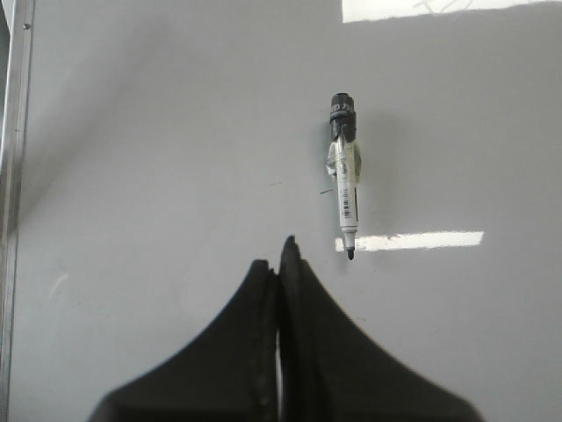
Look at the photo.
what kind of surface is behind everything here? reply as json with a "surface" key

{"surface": "smooth pale grey panel"}

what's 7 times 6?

it's 42

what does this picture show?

it shows a marker against a plain light grey surface, with dark gripper fingers in front at the bottom.

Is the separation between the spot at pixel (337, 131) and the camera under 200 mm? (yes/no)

No.

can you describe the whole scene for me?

a black and white marker hangs upright against a smooth, pale grey surface, with its tip pointing down. there are bright white strips near it and at the top, and a metallic edge runs down the left side. the dark, blurry fingers of a gripper poke up from the bottom.

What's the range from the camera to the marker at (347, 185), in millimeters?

350 mm.

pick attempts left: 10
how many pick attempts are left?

10 attempts

